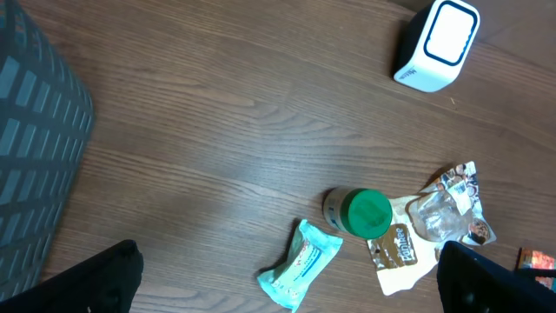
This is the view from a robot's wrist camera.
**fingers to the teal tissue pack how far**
0.323m.

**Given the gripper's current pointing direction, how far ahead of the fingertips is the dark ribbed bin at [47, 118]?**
0.170m.

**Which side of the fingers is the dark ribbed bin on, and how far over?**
Left by 0.209m.

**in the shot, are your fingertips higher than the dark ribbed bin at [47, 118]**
No.

